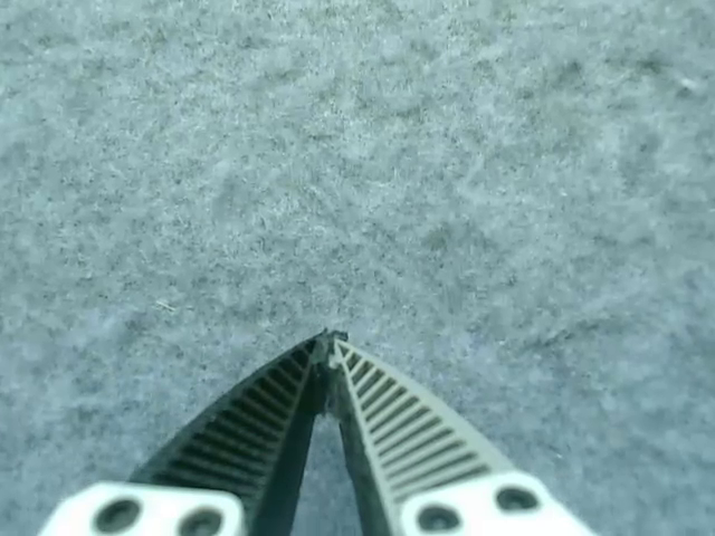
The camera sees point (575, 201) at a depth of 5.8 inches.
Point (513, 432) appears at a camera distance of 5.3 inches.
Point (541, 121) has a depth from the camera of 6.0 inches.
